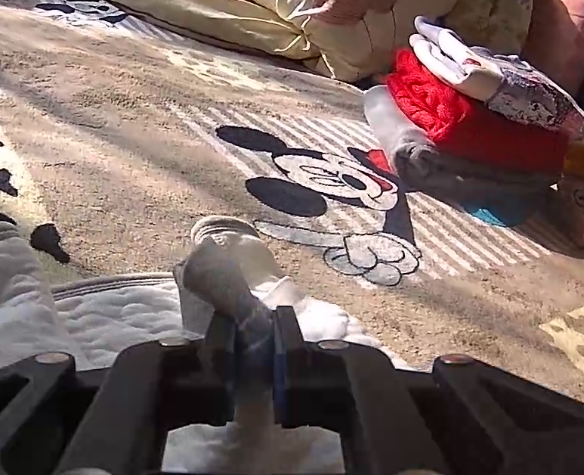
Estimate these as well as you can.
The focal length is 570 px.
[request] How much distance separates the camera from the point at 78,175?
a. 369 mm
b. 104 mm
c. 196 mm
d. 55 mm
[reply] a
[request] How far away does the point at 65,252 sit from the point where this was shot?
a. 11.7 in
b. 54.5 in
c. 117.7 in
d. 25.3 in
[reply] a
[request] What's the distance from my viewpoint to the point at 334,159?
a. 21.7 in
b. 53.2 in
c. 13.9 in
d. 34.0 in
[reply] a
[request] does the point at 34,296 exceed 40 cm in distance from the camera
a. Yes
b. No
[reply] b
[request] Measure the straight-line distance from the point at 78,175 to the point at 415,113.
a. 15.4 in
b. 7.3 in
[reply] a
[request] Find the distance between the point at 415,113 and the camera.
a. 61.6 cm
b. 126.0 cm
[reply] a
